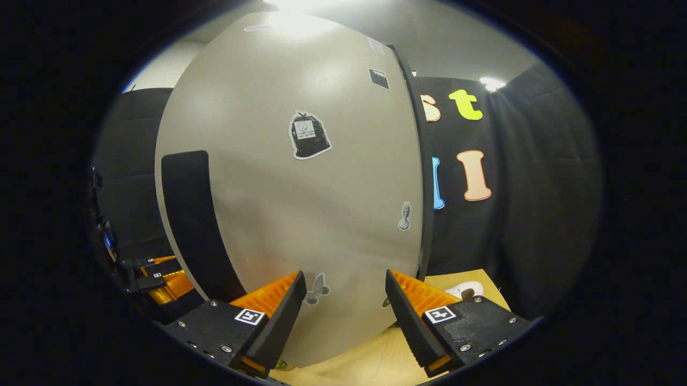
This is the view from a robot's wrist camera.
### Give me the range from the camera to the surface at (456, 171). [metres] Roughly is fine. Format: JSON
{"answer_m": 0.78}

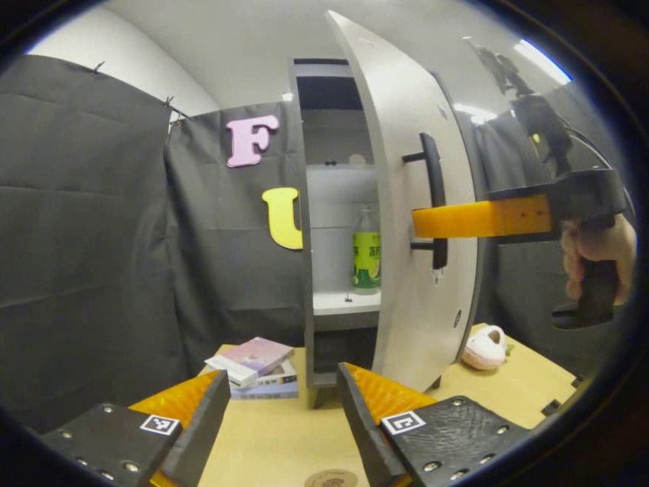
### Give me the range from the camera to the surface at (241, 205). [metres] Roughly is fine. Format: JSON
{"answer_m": 0.96}

